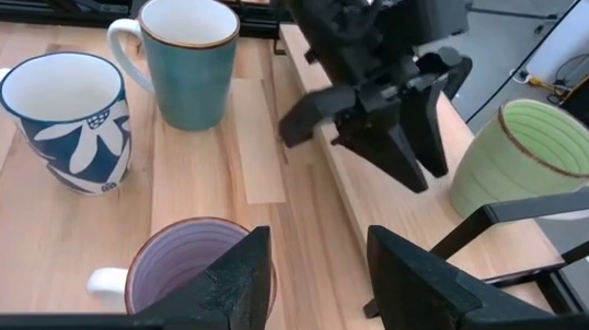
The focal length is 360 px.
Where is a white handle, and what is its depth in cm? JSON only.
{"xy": [125, 26], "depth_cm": 34.4}
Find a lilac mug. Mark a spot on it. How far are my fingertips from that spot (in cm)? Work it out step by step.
Where the fingertips would meet: pixel (324, 238), depth ~ 10.9 cm
Lilac mug: pixel (188, 245), depth ~ 23.7 cm
Ahead = object depth - fingertip depth = 23.7 - 10.9 = 12.8 cm
Right of the fingertips ~ -7.9 cm
Down from the fingertips ~ 2.6 cm
Distance = sqrt(ahead**2 + right**2 + down**2) = sqrt(12.8**2 + (-7.9)**2 + 2.6**2) = 15.3 cm
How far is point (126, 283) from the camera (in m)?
0.197
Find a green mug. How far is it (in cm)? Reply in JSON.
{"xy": [534, 157], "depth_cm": 26.0}
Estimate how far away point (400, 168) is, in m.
0.273
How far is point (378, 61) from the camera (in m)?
0.261
